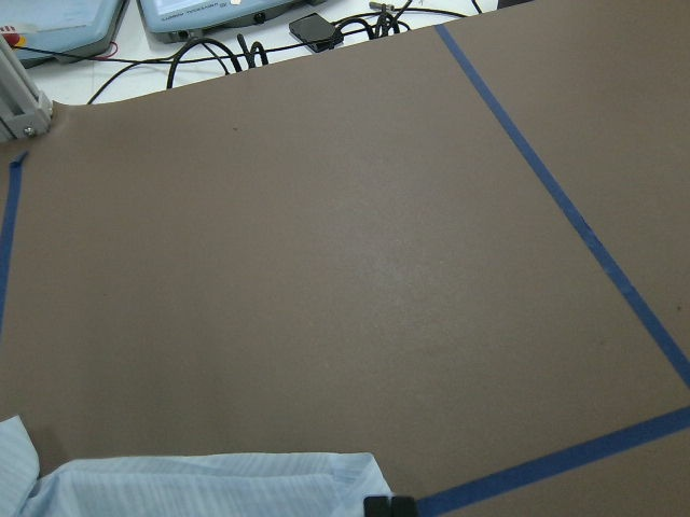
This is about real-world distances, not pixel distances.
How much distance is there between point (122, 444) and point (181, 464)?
0.039 meters

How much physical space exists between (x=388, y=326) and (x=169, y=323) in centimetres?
14.1

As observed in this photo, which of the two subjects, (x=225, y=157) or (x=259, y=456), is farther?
(x=225, y=157)

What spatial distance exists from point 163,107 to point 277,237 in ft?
0.638

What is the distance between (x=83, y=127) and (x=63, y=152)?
0.032 m

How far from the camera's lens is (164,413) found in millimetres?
288

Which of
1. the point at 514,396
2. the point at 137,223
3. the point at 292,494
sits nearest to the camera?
the point at 292,494

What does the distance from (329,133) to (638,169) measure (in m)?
0.237

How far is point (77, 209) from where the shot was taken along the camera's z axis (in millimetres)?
386

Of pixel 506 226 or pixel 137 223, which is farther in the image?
pixel 137 223

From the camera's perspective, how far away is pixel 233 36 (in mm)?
692

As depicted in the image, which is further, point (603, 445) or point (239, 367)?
point (239, 367)

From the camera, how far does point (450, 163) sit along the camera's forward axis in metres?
0.383

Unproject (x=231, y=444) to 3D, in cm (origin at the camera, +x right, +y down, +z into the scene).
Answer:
(-6.3, 10.3, 27.5)

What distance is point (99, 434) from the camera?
0.931 ft

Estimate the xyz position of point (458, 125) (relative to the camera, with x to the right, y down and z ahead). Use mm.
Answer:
(92, -108, 407)

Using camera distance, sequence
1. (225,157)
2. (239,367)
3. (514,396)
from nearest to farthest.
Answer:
1. (514,396)
2. (239,367)
3. (225,157)

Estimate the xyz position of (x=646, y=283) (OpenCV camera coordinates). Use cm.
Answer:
(18.7, 1.7, 31.1)

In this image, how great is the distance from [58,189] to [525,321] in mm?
366

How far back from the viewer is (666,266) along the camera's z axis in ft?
1.040

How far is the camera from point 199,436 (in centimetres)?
27.8

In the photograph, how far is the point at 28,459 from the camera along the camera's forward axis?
0.903ft

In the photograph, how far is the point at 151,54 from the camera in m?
0.692
